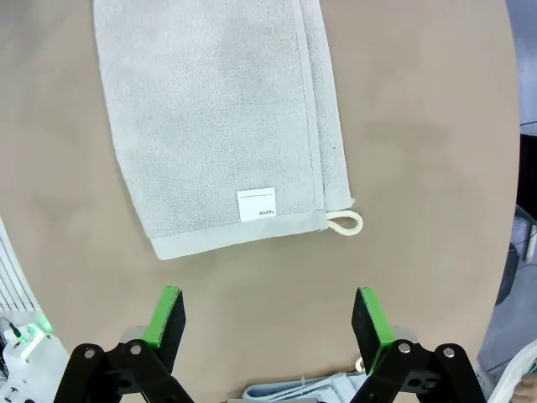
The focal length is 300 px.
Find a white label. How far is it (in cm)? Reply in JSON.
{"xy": [258, 201], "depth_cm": 25.8}
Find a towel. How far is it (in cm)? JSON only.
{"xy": [219, 87], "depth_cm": 22.5}
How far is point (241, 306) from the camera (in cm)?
29.4
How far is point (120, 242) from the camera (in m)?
0.265
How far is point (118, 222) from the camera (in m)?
0.259
